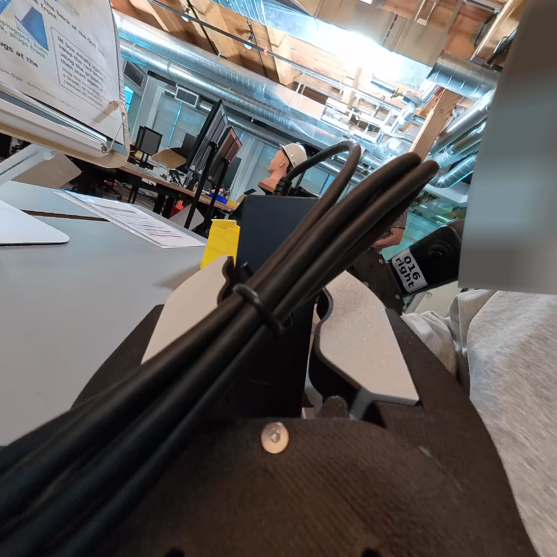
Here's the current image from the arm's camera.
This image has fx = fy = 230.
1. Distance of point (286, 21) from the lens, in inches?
89.2 in
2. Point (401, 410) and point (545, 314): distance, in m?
0.285 m
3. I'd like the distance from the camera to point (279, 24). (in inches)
91.9 in
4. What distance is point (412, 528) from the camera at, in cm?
3.9 cm
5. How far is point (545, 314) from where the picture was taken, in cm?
22.8 cm
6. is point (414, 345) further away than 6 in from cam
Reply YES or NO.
NO
